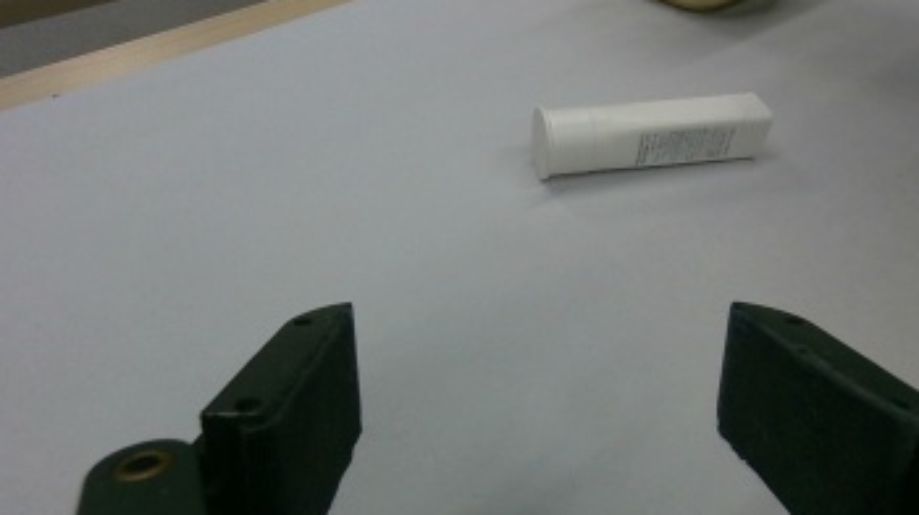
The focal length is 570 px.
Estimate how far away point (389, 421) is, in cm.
15.8
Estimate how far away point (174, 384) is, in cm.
16.8
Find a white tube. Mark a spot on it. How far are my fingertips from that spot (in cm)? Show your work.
Where the fingertips would meet: at (542, 337), depth ≈ 11.4 cm
White tube: at (697, 130), depth ≈ 21.4 cm
Forward = object depth - fingertip depth = 21.4 - 11.4 = 10.0 cm
Right of the fingertips ≈ 6.7 cm
Down from the fingertips ≈ -7.1 cm
Distance = √(forward² + right² + down²) = √(10.0² + 6.7² + (-7.1)²) = 14.0 cm
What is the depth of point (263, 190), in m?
0.229
